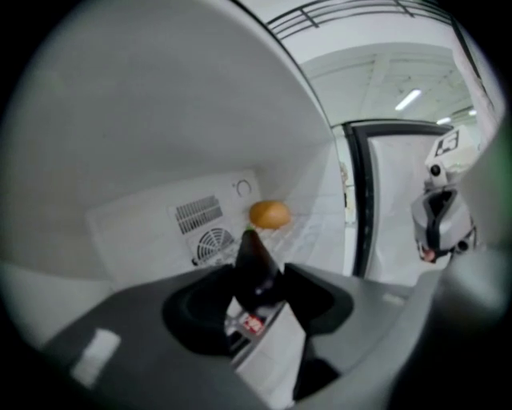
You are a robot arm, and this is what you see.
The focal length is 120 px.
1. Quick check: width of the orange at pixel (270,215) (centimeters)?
Width-wise, the orange at pixel (270,215) comes in at 5.7 cm.
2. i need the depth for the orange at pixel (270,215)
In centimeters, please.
Looking through the camera, the orange at pixel (270,215) is about 22.8 cm away.
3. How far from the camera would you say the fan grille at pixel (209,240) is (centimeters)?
The estimated depth of the fan grille at pixel (209,240) from the camera is 20.5 cm.
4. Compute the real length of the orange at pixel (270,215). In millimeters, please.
Tip to tip, the orange at pixel (270,215) measures about 83 mm.
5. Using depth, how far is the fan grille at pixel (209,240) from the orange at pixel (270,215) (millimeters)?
A string stretched from the fan grille at pixel (209,240) to the orange at pixel (270,215) would measure 122 mm.
